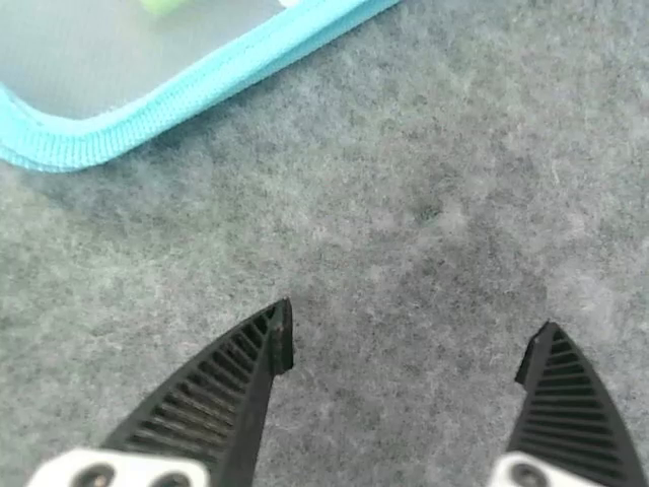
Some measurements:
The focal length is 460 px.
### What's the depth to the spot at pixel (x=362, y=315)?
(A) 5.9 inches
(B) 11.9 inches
A

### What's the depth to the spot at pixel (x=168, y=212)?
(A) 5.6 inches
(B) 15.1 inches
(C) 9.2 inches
A

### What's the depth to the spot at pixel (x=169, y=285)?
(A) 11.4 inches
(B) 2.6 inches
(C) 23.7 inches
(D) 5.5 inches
D

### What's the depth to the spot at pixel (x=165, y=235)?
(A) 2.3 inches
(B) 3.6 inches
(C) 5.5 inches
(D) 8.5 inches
C

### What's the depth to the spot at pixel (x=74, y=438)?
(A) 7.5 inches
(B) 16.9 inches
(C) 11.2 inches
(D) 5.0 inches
D

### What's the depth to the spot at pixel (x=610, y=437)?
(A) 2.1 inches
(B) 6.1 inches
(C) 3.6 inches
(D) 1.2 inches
C

